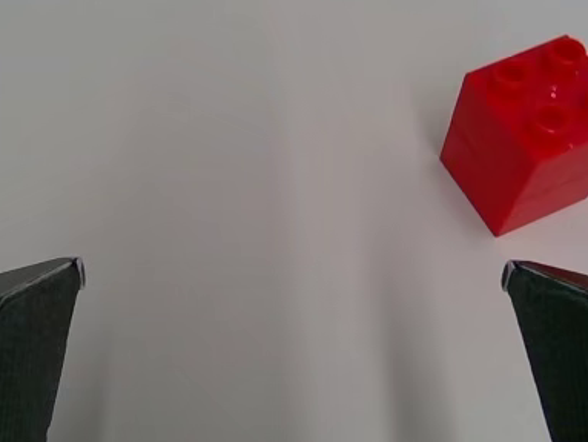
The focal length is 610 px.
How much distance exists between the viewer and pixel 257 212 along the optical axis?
182 mm

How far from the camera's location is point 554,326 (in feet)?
0.287

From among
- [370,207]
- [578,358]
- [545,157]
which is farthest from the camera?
[370,207]

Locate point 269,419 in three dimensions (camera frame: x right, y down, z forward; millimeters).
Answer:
(-6, 49, 150)

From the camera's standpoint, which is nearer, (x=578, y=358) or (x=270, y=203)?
(x=578, y=358)

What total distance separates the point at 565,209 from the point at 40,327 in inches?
6.17

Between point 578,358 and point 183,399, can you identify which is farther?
point 183,399

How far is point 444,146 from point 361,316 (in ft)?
0.189

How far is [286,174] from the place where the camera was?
0.624ft

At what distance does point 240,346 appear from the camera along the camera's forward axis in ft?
0.523

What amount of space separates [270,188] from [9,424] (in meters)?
0.125

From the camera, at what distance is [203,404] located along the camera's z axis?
0.151m

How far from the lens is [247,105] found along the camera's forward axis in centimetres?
20.5

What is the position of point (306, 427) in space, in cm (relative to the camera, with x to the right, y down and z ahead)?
(0.3, 5.1, 14.9)

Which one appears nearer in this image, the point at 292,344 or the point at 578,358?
the point at 578,358

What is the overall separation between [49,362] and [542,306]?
0.238 feet

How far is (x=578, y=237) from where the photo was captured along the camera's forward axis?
0.180 metres

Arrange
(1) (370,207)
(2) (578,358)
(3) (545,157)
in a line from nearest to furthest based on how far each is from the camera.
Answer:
(2) (578,358) → (3) (545,157) → (1) (370,207)

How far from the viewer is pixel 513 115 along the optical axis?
0.502 feet

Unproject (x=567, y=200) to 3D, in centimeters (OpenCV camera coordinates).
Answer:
(7.7, -0.6, 17.5)

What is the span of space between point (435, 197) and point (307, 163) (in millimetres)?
40

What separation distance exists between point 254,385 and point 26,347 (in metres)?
0.085

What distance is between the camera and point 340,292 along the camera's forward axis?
0.168m
